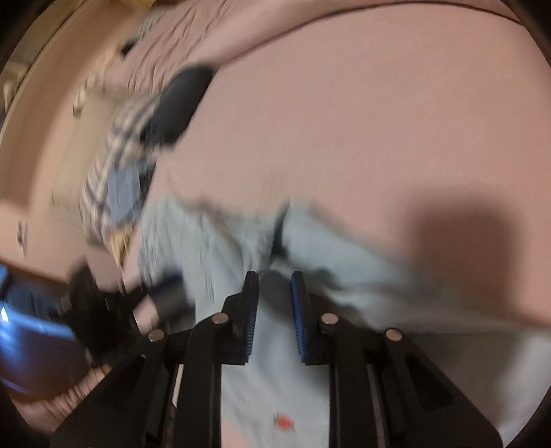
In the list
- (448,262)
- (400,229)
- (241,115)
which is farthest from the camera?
(241,115)

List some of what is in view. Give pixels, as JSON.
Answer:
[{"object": "pants", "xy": [224, 248]}]

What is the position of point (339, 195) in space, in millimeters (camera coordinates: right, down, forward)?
(43, -21, 140)

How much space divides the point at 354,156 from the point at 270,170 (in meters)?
0.081

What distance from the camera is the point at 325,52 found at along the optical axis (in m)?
0.187

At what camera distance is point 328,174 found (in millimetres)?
149

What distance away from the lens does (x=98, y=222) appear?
1.991 ft

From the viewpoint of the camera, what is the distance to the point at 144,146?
1.970ft

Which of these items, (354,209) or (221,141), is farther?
(221,141)

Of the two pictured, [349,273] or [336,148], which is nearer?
[349,273]

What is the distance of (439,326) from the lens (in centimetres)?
7.8

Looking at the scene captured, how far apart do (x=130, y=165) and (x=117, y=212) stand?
17.2 centimetres

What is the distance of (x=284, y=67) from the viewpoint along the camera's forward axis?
0.776ft

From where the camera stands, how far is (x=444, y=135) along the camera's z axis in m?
0.096

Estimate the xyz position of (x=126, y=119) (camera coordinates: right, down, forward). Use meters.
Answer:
(-0.591, -0.414, 0.599)

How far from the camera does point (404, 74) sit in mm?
116

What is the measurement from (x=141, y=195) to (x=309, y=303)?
0.584 m

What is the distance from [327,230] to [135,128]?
2.576 ft
